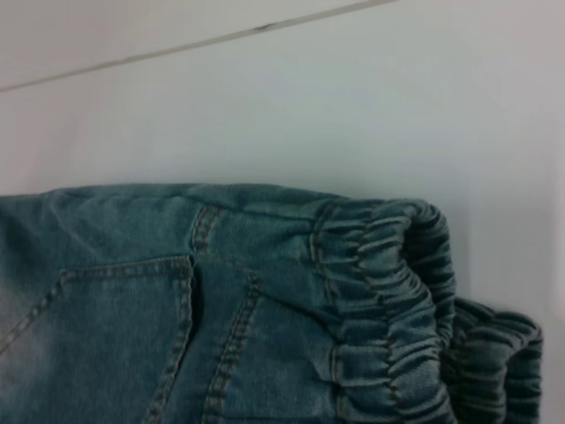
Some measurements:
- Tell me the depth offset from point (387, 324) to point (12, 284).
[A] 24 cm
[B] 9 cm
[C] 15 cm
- C
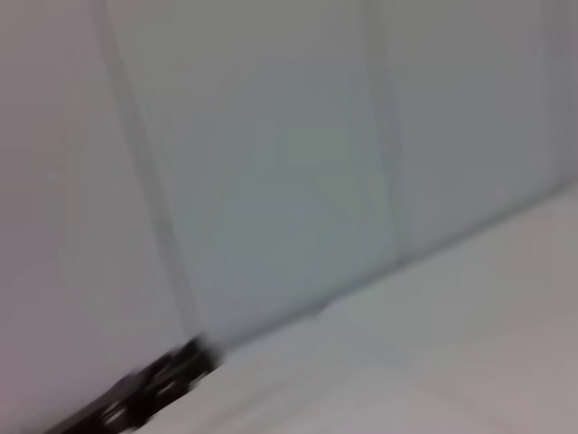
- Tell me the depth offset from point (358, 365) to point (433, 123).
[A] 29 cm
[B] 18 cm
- B
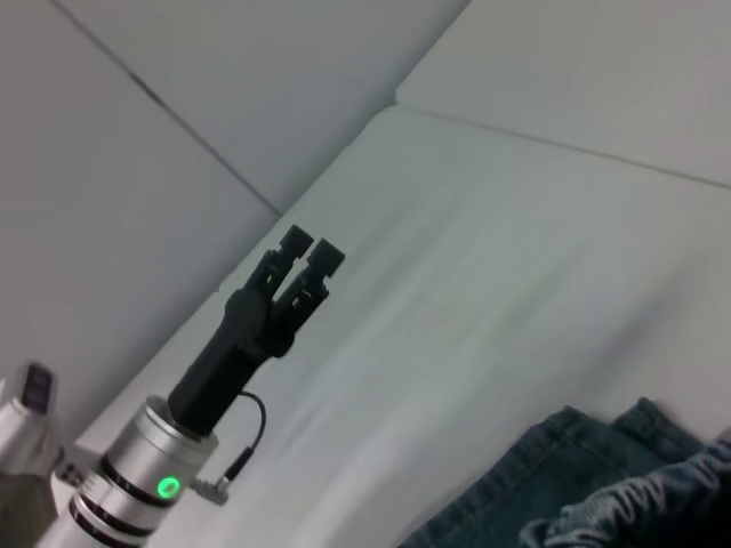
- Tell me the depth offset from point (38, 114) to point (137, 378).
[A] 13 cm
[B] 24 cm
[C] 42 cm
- A
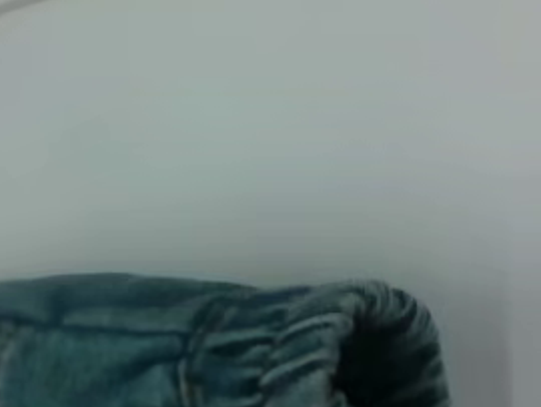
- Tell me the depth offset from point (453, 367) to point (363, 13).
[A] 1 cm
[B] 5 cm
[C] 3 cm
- B
